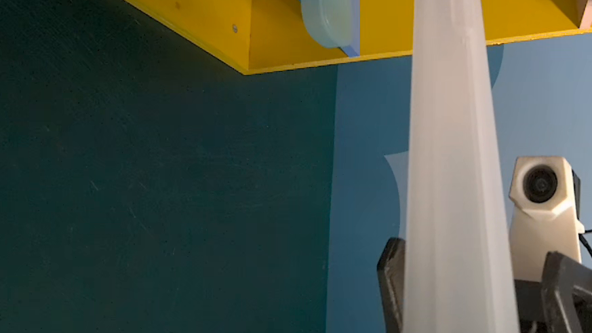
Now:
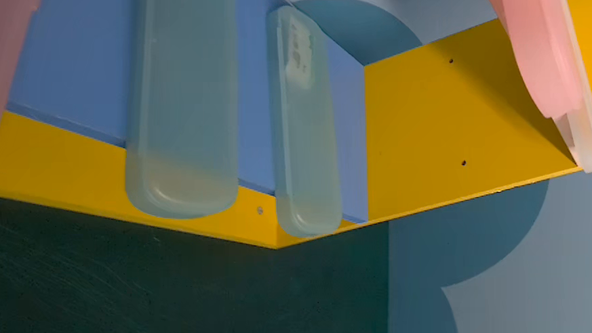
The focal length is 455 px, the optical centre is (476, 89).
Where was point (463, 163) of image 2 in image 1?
hidden
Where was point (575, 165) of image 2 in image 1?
[575, 25]
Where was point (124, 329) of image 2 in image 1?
[107, 107]
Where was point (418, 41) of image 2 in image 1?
out of view
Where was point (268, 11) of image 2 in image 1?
out of view
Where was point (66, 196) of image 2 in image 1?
out of view
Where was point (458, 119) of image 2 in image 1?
out of view
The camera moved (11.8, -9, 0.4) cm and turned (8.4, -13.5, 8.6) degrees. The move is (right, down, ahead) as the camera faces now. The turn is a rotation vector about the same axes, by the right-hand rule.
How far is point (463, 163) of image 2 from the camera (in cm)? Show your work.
Same point in image 1: hidden, so can't triangulate
Depth ~ 51.6 cm
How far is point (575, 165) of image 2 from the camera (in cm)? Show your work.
Same point in image 1: (575, 25)
Lens distortion: small
With the camera's turn undone = (575, 25) rotated by (-8.4, 13.5, -8.6) degrees = (687, 66)
Disparity in x = 687 - 575 = 112 px
Pixels from centre = 687 - 476 = 211 px
Depth = (focal length * move right - pixels from centre * move ahead) / disparity = (455 * 11.8 - 211 * 0.4) / 112 = (5369 - 84.4) / 112 = 5284.6 / 112 = 47.2 cm
